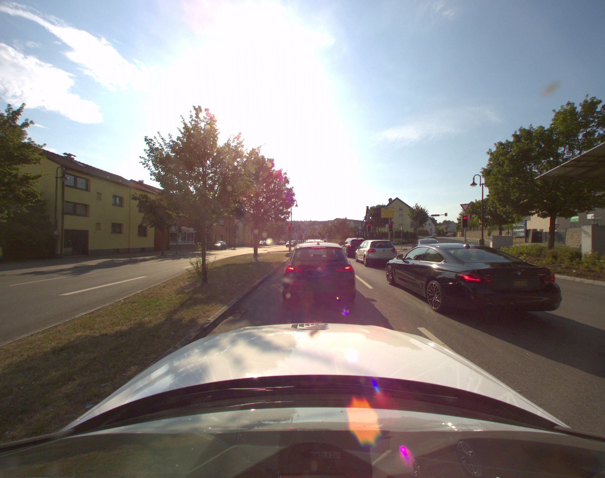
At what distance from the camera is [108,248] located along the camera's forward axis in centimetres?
2180

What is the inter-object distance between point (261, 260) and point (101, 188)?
17.6 m

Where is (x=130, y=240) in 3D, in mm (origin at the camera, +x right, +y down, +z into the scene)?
(-19010, 324, 24448)

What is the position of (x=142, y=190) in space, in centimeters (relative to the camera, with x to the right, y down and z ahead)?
(-1872, -534, 2578)

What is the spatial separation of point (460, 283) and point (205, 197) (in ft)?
22.8

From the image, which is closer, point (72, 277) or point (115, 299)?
point (115, 299)

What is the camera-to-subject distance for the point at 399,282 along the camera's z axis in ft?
23.9

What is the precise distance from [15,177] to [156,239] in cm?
2106

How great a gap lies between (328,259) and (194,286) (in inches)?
174

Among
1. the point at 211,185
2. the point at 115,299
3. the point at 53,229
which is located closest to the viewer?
the point at 115,299

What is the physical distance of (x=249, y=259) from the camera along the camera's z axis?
1668 centimetres

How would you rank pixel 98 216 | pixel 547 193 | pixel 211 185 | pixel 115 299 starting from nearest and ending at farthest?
pixel 115 299 → pixel 211 185 → pixel 547 193 → pixel 98 216

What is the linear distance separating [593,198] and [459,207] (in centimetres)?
1092

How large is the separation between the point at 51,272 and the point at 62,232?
8578mm

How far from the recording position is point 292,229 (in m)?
29.1

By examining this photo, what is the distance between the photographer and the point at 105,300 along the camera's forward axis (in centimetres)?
568

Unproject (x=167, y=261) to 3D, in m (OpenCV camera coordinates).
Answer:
(-10.35, 1.76, 16.88)

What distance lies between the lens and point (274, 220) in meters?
17.3

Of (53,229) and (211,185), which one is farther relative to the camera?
(53,229)

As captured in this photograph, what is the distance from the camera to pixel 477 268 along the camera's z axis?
3.93 meters

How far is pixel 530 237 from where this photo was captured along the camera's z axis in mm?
35657

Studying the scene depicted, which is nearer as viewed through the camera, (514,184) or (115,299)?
(115,299)

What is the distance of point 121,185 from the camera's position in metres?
23.1
